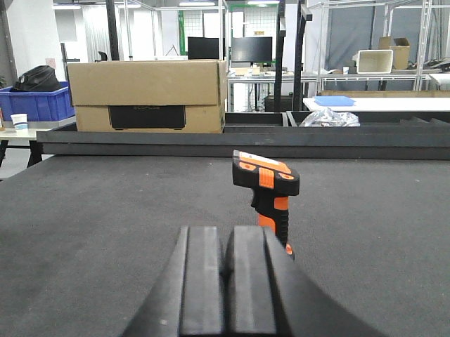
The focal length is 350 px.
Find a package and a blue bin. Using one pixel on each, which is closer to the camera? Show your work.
Package: pixel (139, 96), depth ~ 111.0 cm
Blue bin: pixel (43, 107), depth ~ 182.5 cm
Compare the depths: 111.0 < 182.5
Closer: package
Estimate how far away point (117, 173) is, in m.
0.99
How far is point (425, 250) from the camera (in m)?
0.58
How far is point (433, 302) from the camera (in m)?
0.46
